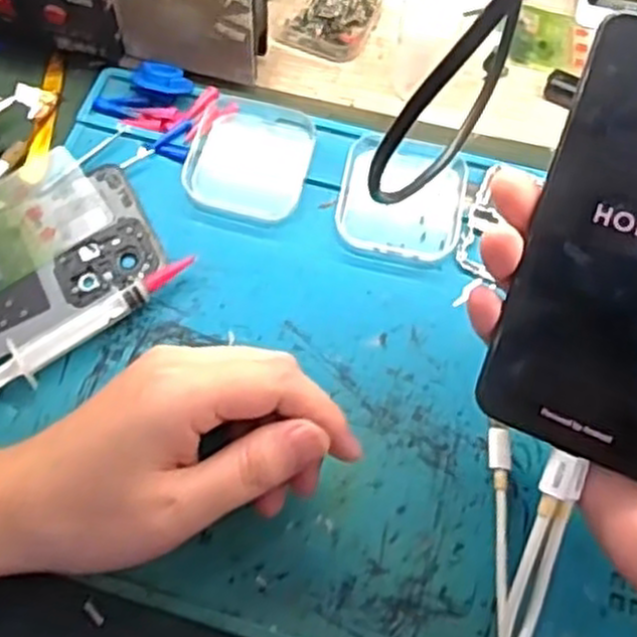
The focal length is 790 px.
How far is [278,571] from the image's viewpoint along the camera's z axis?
355mm

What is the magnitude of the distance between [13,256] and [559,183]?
0.263 m

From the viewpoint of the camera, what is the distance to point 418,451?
0.373m

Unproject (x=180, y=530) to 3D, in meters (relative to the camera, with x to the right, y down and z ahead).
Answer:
(-0.049, 0.072, 0.308)

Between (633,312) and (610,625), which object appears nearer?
(633,312)

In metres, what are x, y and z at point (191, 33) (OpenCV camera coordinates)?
(-0.069, -0.156, 0.407)

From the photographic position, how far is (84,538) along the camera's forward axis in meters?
0.301

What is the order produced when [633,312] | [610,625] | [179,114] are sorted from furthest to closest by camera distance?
[179,114], [610,625], [633,312]

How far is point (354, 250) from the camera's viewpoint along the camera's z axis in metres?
0.405

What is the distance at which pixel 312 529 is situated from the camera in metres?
0.361

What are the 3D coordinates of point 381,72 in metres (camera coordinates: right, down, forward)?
(0.038, -0.149, 0.454)

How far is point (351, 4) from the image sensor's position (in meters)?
0.452

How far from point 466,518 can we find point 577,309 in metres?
0.115

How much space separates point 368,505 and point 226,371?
0.335ft

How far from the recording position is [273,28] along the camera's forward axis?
1.500ft

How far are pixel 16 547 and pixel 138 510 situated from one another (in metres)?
0.046

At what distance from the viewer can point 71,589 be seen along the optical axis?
0.354 meters

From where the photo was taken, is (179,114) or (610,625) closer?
(610,625)

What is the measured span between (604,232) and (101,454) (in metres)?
0.197

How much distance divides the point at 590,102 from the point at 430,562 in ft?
0.654

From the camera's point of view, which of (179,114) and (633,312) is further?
(179,114)

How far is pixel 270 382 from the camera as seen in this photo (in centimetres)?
30.9

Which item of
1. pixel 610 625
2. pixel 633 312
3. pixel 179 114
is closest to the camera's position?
pixel 633 312
